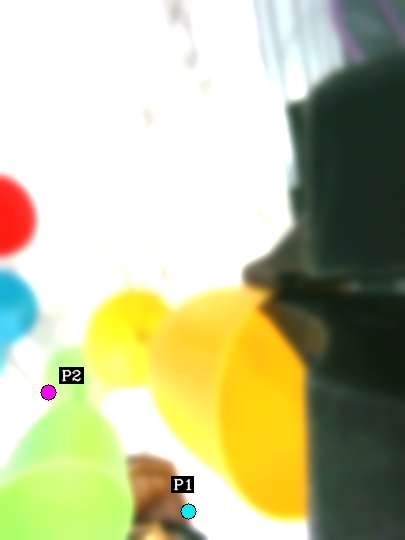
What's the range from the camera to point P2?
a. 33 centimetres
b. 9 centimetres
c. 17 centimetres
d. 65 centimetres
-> a
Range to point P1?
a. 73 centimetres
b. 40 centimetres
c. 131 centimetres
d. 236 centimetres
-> b
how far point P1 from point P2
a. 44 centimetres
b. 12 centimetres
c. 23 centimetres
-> c
